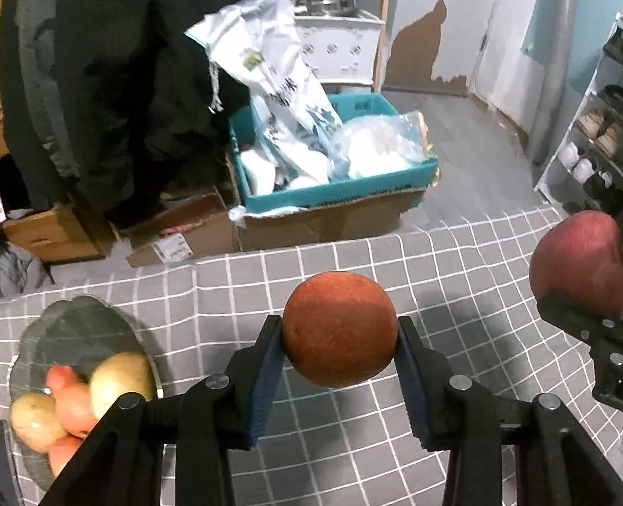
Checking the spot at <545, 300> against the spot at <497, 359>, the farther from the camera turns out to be the spot at <497, 359>.
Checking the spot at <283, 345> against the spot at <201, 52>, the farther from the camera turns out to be the spot at <201, 52>.
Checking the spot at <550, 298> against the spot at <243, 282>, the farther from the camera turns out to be the spot at <243, 282>.
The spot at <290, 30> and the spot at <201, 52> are 168 mm apart.
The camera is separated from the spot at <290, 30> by 451 mm.
